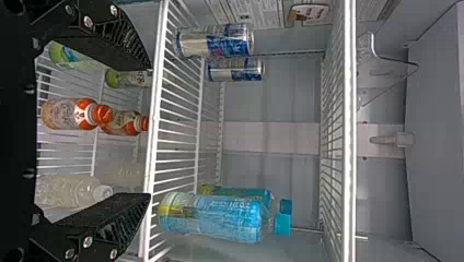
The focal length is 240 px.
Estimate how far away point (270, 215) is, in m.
0.367
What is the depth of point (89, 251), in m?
0.108
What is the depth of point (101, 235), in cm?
11.8
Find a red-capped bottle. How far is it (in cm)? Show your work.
Location: (70, 114)
Edges: (42, 114), (112, 114)
Size in pixels = 112 - 42 = 70 px
Real size ≈ 13.8 cm
Distance = focal length × real size / size in pixels = 240 × 13.8 / 70 = 47.3 cm
